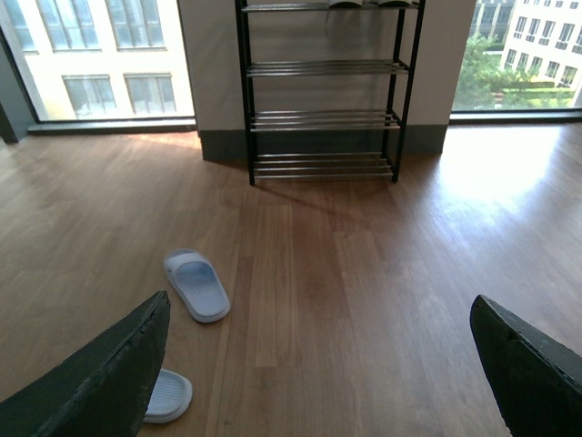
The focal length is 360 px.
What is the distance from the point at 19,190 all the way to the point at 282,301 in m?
1.046

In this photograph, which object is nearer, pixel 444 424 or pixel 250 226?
pixel 444 424

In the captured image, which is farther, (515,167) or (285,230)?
(515,167)

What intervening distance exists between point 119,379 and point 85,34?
186.3cm

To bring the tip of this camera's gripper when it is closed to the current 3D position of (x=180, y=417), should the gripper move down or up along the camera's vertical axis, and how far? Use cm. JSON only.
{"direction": "down", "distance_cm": 29.3}

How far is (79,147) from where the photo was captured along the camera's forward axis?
61.42 inches

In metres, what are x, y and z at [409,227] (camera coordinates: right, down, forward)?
(0.334, 0.012, 1.021)

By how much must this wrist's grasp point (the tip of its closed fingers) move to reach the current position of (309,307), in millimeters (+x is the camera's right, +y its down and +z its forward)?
(31, 158, 675)

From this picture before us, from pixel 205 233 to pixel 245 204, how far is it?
0.186 meters

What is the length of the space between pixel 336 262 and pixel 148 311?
828mm

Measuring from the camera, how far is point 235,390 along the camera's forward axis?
0.623 meters

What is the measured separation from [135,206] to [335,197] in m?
0.633

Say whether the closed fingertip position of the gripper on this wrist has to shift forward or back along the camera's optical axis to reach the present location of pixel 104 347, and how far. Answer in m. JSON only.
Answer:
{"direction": "back", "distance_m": 0.027}

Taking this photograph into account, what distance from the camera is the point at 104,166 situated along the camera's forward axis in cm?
139.3

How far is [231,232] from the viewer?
3.303 ft

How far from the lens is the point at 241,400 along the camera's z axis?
60.9cm

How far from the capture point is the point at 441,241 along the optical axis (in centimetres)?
96.0

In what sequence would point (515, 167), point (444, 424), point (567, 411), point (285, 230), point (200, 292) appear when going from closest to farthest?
1. point (567, 411)
2. point (444, 424)
3. point (200, 292)
4. point (285, 230)
5. point (515, 167)

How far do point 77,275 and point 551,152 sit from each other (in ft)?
5.589

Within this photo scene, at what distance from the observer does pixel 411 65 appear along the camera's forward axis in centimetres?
112.6

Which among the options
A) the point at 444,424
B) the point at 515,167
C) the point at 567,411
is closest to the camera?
the point at 567,411

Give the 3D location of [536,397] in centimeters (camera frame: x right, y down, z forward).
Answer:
(5.1, 3.7, 7.5)

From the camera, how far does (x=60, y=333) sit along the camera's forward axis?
0.720 metres

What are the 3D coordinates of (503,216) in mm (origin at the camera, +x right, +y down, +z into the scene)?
(626, -19, 1061)

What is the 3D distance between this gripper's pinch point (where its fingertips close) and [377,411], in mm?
581

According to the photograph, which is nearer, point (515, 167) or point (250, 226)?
point (250, 226)

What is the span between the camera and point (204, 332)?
0.721 meters
